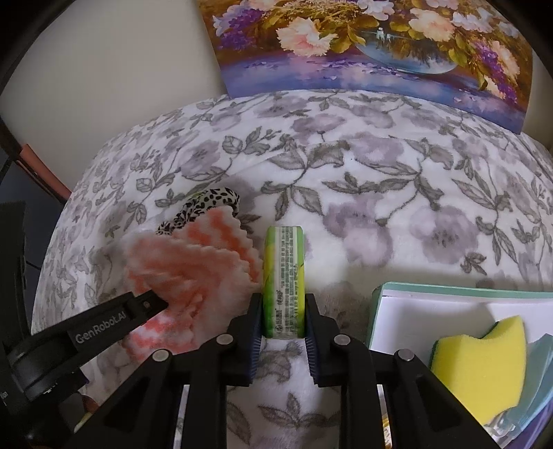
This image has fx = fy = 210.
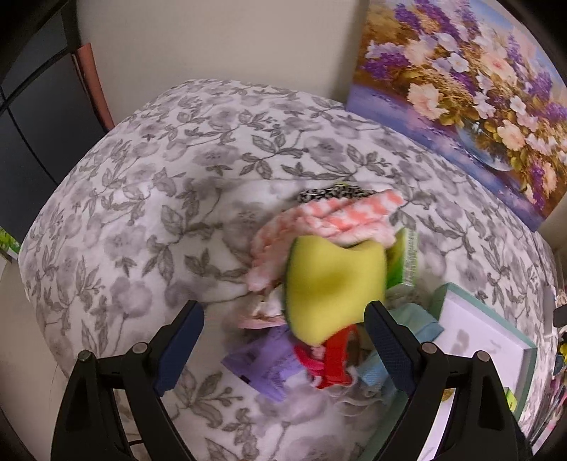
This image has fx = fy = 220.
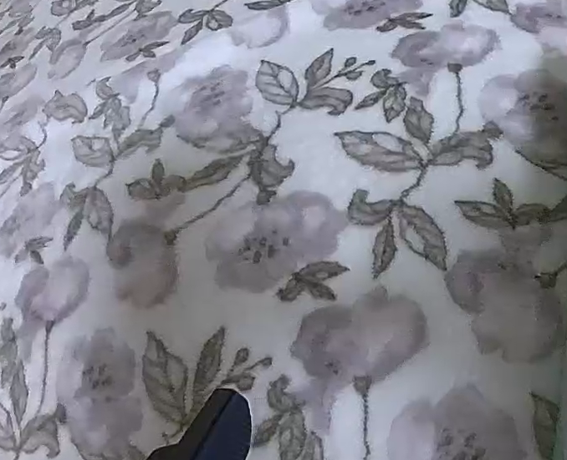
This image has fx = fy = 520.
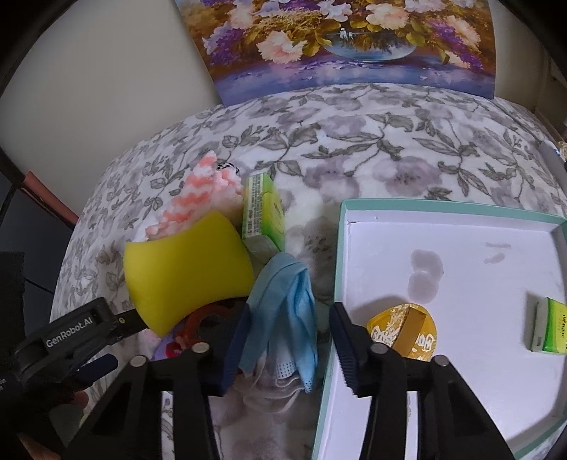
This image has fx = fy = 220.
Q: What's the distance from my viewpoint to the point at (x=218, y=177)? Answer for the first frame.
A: around 22.2 centimetres
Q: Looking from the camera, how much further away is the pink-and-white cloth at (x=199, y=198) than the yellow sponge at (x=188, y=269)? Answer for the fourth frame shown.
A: around 3.4 centimetres
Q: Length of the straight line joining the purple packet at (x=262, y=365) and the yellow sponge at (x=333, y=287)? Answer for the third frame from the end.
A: around 8.4 centimetres
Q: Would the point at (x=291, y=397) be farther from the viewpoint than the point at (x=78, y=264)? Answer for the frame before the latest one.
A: no
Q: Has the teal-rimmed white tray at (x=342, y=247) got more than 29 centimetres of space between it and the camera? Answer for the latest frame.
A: no
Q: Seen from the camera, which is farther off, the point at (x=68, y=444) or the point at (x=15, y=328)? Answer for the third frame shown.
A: the point at (x=15, y=328)
